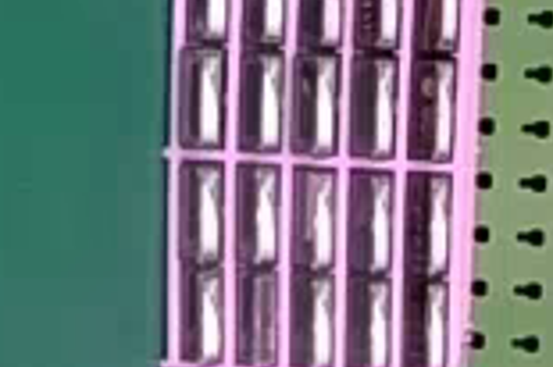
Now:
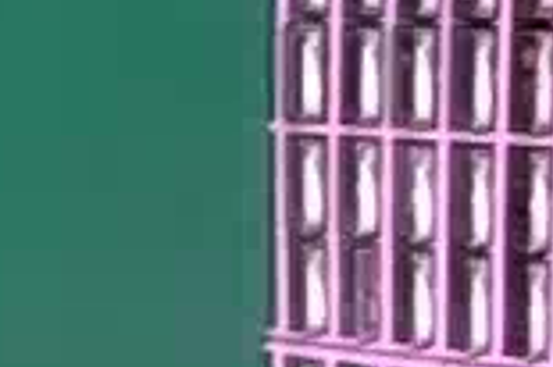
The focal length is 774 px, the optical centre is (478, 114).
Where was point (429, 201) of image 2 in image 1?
[329, 227]
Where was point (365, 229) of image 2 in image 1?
[263, 257]
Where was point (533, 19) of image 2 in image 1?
[433, 50]
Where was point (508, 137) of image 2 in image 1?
[408, 163]
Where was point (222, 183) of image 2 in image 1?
[116, 212]
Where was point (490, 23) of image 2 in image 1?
[391, 53]
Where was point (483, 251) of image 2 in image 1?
[382, 275]
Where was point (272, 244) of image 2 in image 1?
[166, 273]
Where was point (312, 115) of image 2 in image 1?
[209, 142]
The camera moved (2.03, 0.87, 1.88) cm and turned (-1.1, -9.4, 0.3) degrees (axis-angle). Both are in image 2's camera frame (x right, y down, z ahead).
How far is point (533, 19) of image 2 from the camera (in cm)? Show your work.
Match in image 1: (433, 50)
Lens distortion: small
With the camera's turn undone = (433, 50) rotated by (1.1, 9.4, -0.3) degrees = (560, 35)
Disparity in x = 560 - 533 = 27 px
Pixels from centre = 560 - 478 = 82 px
Depth = (focal length * move right - pixels from centre * move ahead) / disparity = (774 * 2.03 - 82 * 1.88) / 27 = (1571.22 - 154.16) / 27 = 1417.06 / 27 = 52.5 cm
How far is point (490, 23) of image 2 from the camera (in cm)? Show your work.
Match in image 1: (391, 53)
Lens distortion: small
With the camera's turn undone = (391, 53) rotated by (1.1, 9.4, -0.3) degrees = (518, 38)
Disparity in x = 518 - 490 = 28 px
Pixels from centre = 518 - 478 = 40 px
Depth = (focal length * move right - pixels from centre * move ahead) / disparity = (774 * 2.03 - 40 * 1.88) / 28 = (1571.22 - 75.2) / 28 = 1496.02 / 28 = 53.4 cm
